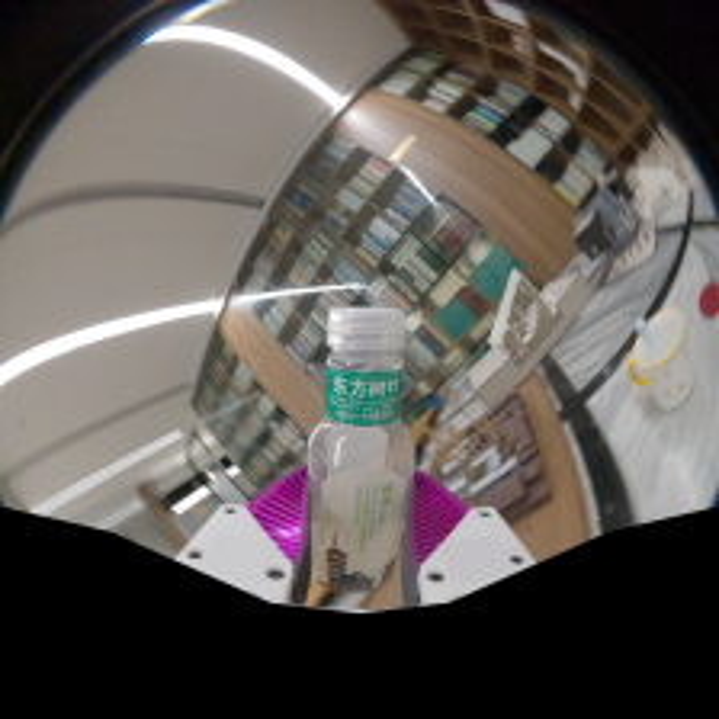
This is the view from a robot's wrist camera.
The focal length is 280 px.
How much extra distance from the camera does pixel (303, 380) have compared with pixel (412, 207)?
0.98 m
what is distance between pixel (264, 203) and pixel (412, 207)
1.66 m
For this image, determine the depth of pixel (309, 364).
3.03 m
How far is pixel (373, 165) located from pixel (309, 364)?
2.17 m
Between pixel (425, 300) and pixel (303, 380), what's the distance?
1.63 m
